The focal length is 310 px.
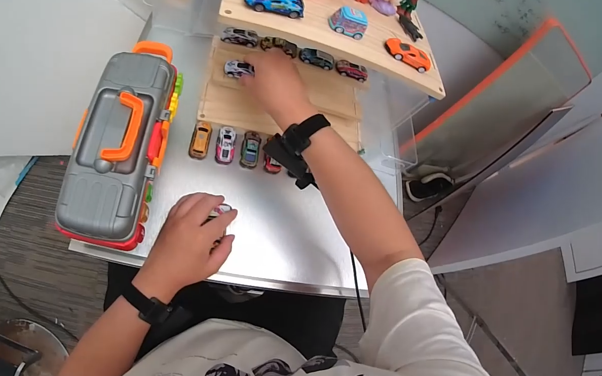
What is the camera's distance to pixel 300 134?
0.403 meters

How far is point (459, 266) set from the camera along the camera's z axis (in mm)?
1561

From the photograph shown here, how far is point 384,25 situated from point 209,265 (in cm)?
42.9

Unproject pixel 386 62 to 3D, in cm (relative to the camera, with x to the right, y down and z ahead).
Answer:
(11.9, -16.0, 37.7)

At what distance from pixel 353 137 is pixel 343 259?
0.240 metres

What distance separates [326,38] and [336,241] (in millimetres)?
342

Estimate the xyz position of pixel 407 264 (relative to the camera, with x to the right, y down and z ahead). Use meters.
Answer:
(0.130, 0.088, 0.350)

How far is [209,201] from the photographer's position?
0.436 m

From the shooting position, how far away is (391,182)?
2.121ft

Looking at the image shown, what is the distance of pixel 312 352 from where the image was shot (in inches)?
22.10

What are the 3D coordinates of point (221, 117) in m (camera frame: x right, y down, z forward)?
(-0.138, -0.126, 0.530)

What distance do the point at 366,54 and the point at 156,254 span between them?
1.267 ft

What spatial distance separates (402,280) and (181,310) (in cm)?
30.3

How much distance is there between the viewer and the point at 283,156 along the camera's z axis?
44.7 centimetres

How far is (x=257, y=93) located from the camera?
41.6cm

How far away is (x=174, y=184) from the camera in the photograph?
1.520 ft

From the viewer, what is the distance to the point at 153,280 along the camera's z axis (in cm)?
36.2
